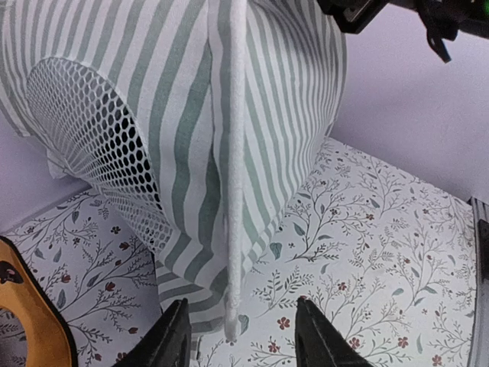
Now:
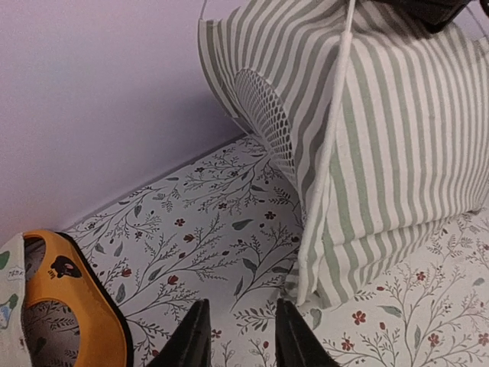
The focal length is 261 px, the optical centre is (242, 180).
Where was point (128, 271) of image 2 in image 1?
[67, 277]
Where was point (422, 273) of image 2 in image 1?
[343, 283]
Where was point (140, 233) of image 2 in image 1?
[78, 239]
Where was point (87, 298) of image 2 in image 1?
[30, 304]
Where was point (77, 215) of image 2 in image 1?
[16, 218]
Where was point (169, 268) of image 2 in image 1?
[106, 275]
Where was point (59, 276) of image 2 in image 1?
[2, 282]
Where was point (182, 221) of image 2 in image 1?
[118, 229]
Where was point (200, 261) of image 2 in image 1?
[135, 269]
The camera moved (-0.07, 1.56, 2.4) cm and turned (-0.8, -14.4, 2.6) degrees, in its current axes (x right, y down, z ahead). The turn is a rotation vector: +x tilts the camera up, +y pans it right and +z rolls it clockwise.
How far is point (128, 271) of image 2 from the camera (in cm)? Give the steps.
Match in image 1: (67, 277)
Lens distortion: too large to triangulate
Estimated depth ≈ 33.1 cm
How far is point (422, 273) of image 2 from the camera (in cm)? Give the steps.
Match in image 1: (343, 283)
Lens distortion: too large to triangulate
Estimated depth ≈ 26.7 cm
